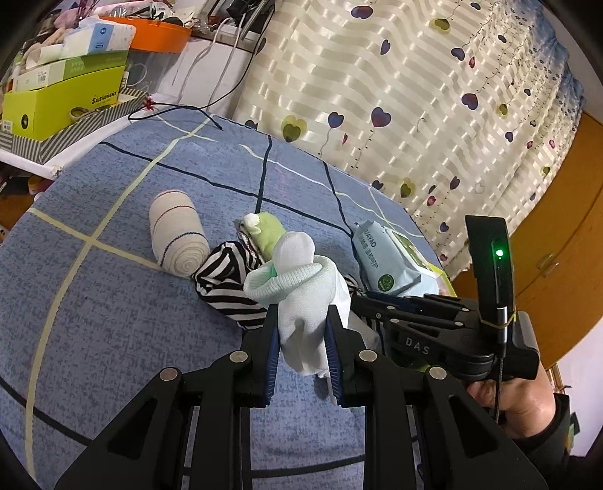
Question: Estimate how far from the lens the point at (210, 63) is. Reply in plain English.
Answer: 45.3 cm or so.

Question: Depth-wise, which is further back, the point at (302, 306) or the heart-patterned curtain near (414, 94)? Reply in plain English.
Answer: It's the heart-patterned curtain near (414, 94).

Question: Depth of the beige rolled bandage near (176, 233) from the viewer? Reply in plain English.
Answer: Somewhere near 15.7 cm.

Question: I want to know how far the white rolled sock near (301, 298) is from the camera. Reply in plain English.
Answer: About 10.2 cm from the camera.

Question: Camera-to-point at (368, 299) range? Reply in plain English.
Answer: The point at (368, 299) sits about 21.1 cm away.

